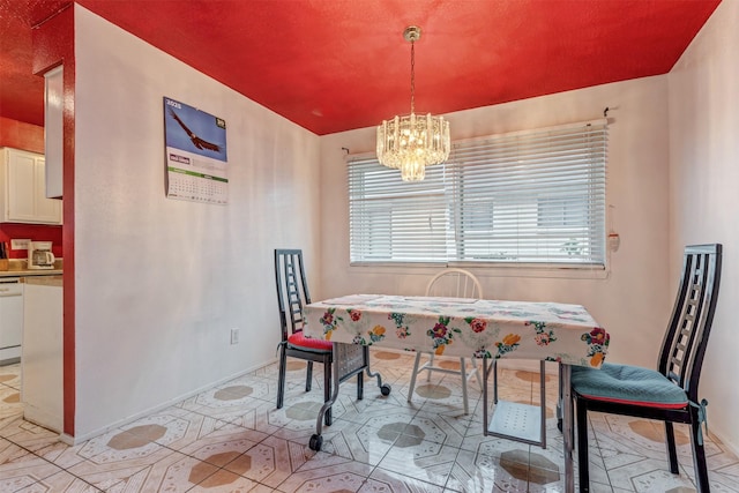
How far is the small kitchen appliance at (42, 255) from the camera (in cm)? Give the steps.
Edge pixels: (41, 241), (41, 269)
Actual size ≈ 29.5 cm
Size in pixels = 269 − 241 = 28 px
Focal length ≈ 360 px
Depth = focal length × actual size ÷ size in pixels = 360 × 29.5 ÷ 28 = 379.3 cm
